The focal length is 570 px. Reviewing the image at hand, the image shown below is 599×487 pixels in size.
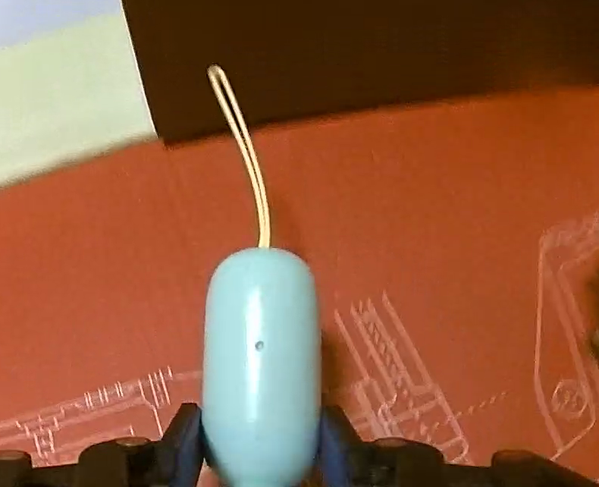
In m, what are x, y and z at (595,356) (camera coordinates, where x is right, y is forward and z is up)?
(0.122, 0.205, -0.044)

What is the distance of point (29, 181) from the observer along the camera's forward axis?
26.5cm

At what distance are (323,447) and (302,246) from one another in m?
0.12

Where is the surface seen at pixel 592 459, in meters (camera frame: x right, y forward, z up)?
(0.111, 0.179, -0.078)

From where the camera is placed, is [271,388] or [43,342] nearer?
[271,388]

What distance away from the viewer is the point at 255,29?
0.23 m

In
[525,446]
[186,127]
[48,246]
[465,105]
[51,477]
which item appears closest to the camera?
[51,477]

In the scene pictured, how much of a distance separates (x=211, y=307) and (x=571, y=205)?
18.9 cm

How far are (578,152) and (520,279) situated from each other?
99 millimetres

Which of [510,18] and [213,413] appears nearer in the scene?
[213,413]

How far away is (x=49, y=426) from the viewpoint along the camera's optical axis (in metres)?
0.19

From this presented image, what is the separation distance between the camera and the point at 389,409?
0.20 m

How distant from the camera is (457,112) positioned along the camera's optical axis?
29.3 centimetres

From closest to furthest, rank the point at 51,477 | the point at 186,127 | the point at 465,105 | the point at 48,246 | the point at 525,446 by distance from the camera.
the point at 51,477 < the point at 525,446 < the point at 48,246 < the point at 186,127 < the point at 465,105

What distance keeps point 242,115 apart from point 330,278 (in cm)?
9.8

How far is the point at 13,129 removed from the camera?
0.29 meters

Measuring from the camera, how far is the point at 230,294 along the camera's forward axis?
15.3 cm

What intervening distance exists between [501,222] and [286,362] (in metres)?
0.15

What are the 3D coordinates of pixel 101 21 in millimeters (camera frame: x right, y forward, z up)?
(-132, 350, 154)

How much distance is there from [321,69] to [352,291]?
0.11 metres

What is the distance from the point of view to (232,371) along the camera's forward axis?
139mm

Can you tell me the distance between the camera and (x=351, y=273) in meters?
0.23

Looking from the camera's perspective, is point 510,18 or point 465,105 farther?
point 465,105
